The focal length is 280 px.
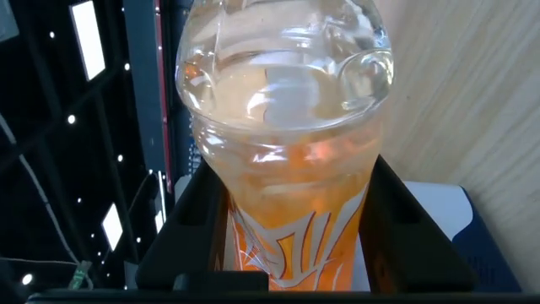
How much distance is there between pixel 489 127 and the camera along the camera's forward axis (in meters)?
0.178

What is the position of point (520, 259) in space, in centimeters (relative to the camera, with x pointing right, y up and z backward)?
(13.4, -5.7, -14.8)

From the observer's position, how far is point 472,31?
202 millimetres

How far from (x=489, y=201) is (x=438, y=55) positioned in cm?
13.1

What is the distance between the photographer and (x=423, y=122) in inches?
9.64

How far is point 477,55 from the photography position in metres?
0.195

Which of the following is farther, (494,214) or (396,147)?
(396,147)

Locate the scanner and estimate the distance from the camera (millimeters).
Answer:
[460,227], 160 millimeters

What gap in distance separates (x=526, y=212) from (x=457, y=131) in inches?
2.86

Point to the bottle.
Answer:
(283, 160)

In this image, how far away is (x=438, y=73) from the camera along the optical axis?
234mm

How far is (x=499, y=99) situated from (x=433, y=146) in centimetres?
6.2

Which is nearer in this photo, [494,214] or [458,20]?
[494,214]

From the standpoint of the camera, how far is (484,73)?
18.7cm

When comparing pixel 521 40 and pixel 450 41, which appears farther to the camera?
pixel 450 41

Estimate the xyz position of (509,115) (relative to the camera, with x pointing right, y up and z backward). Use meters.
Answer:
(0.144, 0.022, -0.166)

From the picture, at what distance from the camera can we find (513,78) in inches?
6.55

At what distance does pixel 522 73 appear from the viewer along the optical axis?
0.161m

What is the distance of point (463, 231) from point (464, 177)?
0.050 meters
